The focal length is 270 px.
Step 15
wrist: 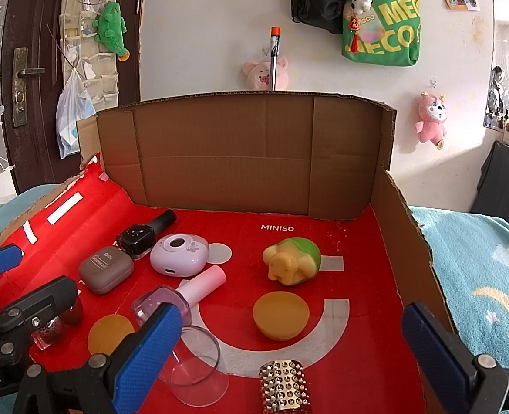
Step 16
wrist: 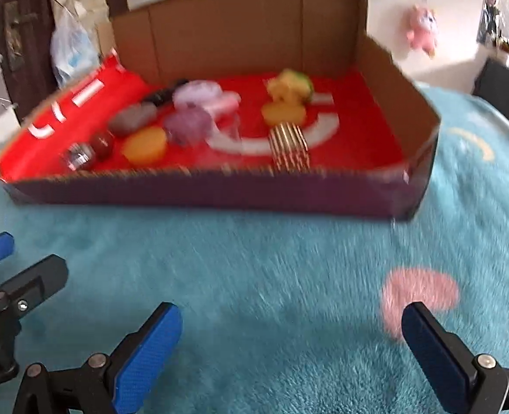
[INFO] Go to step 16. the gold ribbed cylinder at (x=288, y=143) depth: 17 centimeters
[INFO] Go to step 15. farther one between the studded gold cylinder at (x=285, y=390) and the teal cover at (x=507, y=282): The teal cover
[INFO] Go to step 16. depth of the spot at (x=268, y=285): 12 centimeters
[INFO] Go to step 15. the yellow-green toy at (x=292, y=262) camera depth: 19 centimeters
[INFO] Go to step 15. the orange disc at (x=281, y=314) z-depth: 16 centimeters
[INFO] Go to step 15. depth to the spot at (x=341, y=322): 17 centimeters
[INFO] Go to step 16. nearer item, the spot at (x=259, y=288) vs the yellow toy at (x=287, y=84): The spot at (x=259, y=288)
